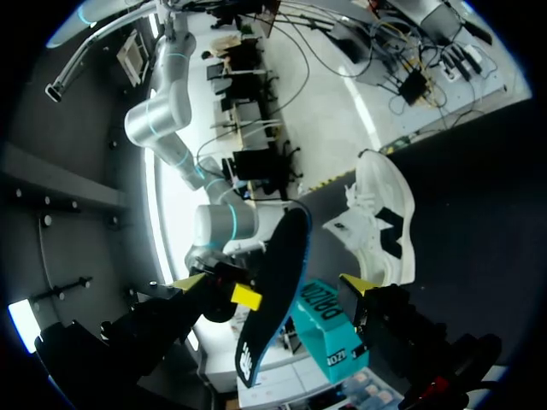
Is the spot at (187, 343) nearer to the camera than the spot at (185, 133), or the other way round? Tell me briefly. The spot at (187, 343), I think.
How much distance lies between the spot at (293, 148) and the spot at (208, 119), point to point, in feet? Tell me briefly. 6.6 ft
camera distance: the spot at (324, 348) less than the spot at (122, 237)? yes
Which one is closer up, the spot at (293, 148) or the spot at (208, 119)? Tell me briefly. The spot at (293, 148), by the look of it.
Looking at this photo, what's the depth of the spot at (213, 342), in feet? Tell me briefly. 9.7 ft from the camera.
